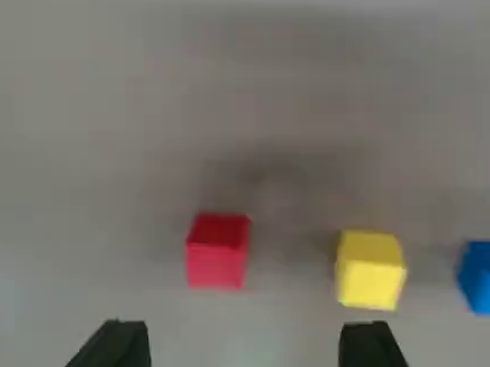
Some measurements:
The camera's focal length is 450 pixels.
If a robot asked for the leftmost of the red cube seen at (217, 243) and the yellow cube seen at (370, 266) picked the red cube seen at (217, 243), did it make a mistake?
=> No.
As the camera sees it, on which side, right or left, is the yellow cube seen at (370, 266) free to be touched without a sideways swipe also catching the red cube seen at (217, 243)?
=> Right.
